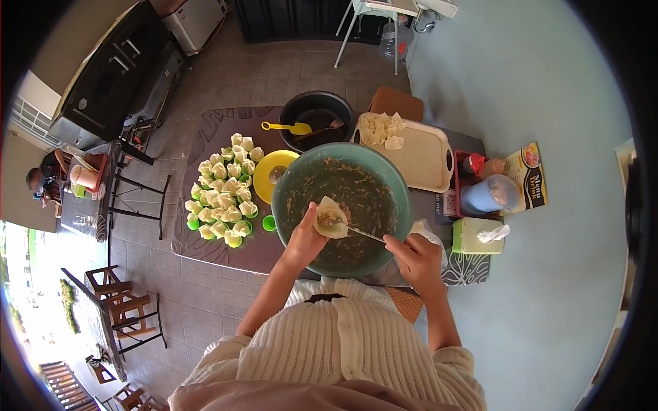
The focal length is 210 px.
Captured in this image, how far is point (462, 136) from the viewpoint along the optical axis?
681mm

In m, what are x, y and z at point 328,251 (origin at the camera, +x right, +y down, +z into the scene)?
(0.023, 0.118, 0.621)

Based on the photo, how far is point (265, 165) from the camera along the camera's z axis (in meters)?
0.664

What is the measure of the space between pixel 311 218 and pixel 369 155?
295mm

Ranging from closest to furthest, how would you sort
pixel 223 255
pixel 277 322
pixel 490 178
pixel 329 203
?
1. pixel 277 322
2. pixel 329 203
3. pixel 490 178
4. pixel 223 255

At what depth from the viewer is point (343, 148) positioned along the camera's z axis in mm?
547

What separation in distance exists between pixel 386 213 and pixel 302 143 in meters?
0.354

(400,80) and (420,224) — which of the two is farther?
(400,80)

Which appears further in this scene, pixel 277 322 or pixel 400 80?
pixel 400 80

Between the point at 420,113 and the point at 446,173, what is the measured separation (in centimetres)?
56.9

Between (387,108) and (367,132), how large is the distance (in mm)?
457

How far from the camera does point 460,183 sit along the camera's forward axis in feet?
2.114

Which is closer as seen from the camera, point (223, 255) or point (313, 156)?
point (313, 156)

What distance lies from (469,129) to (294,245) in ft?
3.187

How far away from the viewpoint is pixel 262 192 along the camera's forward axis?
0.673 meters

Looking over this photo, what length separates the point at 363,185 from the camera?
2.171ft

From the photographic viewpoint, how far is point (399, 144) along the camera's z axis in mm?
655

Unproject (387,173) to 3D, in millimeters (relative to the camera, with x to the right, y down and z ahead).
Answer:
(183, -105, 552)

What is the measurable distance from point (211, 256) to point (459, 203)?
0.877 meters

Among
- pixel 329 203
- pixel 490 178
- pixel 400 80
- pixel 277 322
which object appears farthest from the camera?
pixel 400 80

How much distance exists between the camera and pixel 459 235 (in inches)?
23.06

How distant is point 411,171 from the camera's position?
667 millimetres

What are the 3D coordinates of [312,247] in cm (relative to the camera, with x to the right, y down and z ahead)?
(-1.5, 6.4, 37.6)
